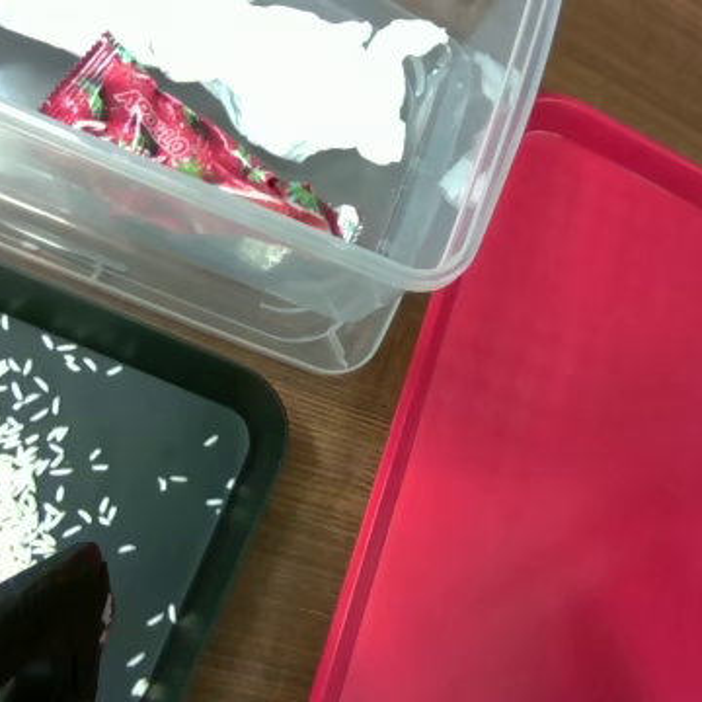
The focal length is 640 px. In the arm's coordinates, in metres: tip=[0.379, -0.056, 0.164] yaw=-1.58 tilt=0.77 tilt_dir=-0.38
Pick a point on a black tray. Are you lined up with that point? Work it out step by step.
Black tray: pixel (244, 422)
Spot straight below the gripper: (276, 535)
Offset right in the picture ≈ -0.015 m
Offset up in the picture ≈ 0.045 m
Picture right, in the arm's axes = (cos(yaw), sin(yaw)) = (cos(-1.58), sin(-1.58)) = (-0.009, -1.000)
Picture up, in the arm's axes = (-sin(yaw), cos(yaw)) = (1.000, -0.009)
Move = offset right × picture right + offset up × picture up = -0.015 × (-0.009, -1.000) + 0.045 × (1.000, -0.009) = (0.045, 0.015) m
New position = tip + move = (0.379, -0.056) + (0.045, 0.015) = (0.424, -0.041) m
Length of the move = √(0.045² + 0.015²) = 0.047 m
Lined up (within 0.02 m)? 0.047 ≥ 0.02, so no
